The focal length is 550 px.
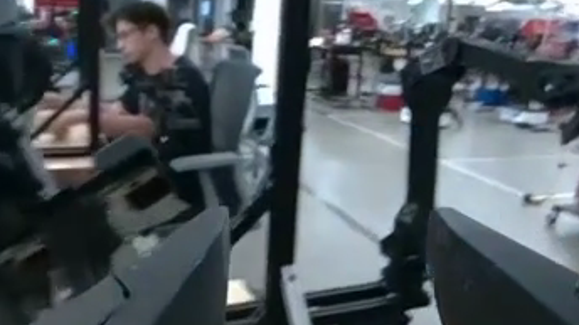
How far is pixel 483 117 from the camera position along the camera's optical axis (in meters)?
7.161

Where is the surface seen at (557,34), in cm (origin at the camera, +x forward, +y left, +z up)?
(523.7, -261.2, 124.6)

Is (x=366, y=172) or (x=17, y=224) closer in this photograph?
(x=17, y=224)

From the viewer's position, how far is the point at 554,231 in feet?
13.223

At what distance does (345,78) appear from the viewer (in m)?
6.134

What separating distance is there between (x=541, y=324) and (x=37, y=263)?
0.980 feet

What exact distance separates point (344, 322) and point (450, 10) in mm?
5341

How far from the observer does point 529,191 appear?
4.797 meters

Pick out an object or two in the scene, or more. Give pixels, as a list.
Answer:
- person (152, 69)

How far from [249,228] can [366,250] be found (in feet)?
9.117

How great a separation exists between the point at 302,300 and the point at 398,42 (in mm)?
5353

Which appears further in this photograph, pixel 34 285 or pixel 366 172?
pixel 366 172

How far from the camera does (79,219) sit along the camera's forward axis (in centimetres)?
31.7

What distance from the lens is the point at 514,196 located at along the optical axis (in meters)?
4.826

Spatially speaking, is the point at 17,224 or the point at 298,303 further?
the point at 298,303

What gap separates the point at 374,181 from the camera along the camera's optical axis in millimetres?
4970

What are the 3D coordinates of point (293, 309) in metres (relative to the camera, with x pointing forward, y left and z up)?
(0.808, -0.006, -0.214)

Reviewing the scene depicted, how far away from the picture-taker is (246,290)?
95.9cm
